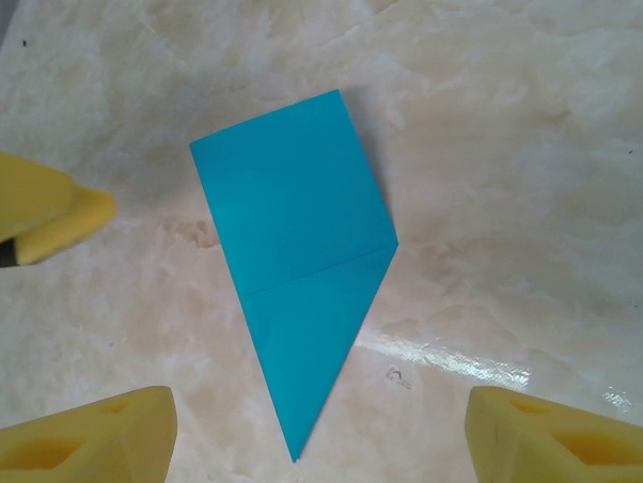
Q: Work out how far the spot at pixel (362, 306) is from the camera's viewpoint. In centimetres, please. A rough figure will do. Leave out the unit.
A: 23
Q: What's farther from the viewpoint: the spot at pixel (638, 479) or the spot at pixel (483, 131)?
A: spot at pixel (483, 131)
Q: What's the camera's distance to the spot at pixel (562, 458)? In centimetres, please. A rough figure will do. Leave out the unit.
A: 6
Q: How far back from the lens is the spot at pixel (143, 469)? In centimetres, please. A rough figure will do. Leave out the unit.
A: 8
Q: Estimate, in the real 3D scene, the distance from the spot at pixel (333, 340) to the spot at pixel (483, 131). In centimetres, please. A rough figure will do. Leave out the unit.
A: 14
